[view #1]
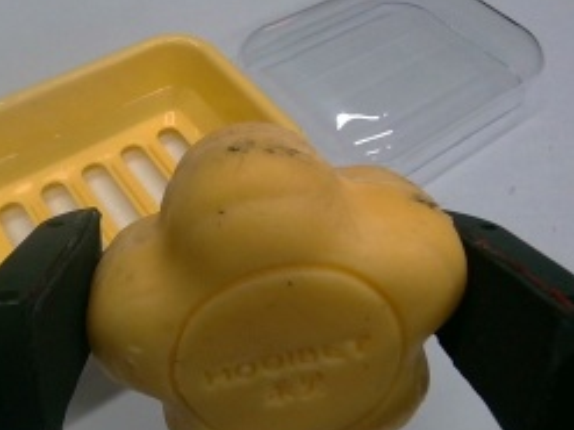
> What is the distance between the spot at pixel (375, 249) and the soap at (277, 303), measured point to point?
0.6 inches.
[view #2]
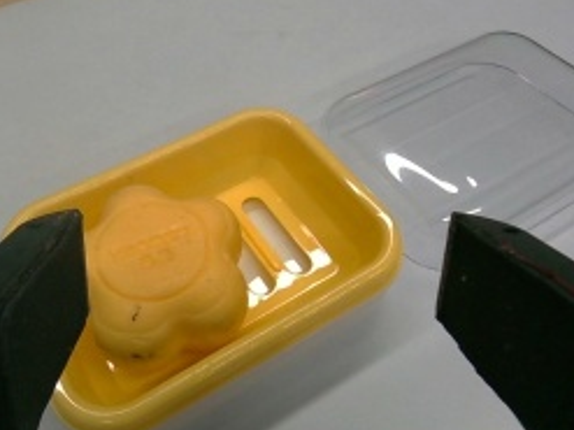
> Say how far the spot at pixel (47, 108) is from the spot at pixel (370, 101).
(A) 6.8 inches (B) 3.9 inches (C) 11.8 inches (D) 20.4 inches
(A) 6.8 inches
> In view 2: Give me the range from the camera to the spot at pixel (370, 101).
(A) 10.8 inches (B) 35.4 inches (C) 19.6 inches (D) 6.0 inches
(A) 10.8 inches
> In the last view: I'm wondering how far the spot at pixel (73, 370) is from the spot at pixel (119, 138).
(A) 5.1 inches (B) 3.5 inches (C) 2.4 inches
(A) 5.1 inches
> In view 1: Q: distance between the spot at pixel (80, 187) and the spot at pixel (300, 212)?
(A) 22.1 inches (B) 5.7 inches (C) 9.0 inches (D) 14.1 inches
(B) 5.7 inches
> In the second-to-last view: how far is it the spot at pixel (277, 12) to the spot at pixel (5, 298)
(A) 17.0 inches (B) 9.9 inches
(B) 9.9 inches
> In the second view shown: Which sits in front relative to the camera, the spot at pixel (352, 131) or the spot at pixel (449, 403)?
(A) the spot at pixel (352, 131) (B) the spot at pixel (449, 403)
(B) the spot at pixel (449, 403)
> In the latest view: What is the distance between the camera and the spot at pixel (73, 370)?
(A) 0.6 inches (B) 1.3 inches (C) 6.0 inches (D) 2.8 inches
(C) 6.0 inches
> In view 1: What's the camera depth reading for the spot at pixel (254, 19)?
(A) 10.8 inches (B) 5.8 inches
(A) 10.8 inches
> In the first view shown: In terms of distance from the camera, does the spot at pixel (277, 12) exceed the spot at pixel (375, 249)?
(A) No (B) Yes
(B) Yes
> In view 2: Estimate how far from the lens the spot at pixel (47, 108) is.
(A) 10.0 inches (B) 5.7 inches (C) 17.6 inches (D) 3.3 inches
(A) 10.0 inches
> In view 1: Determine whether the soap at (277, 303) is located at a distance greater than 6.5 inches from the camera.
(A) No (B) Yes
(A) No
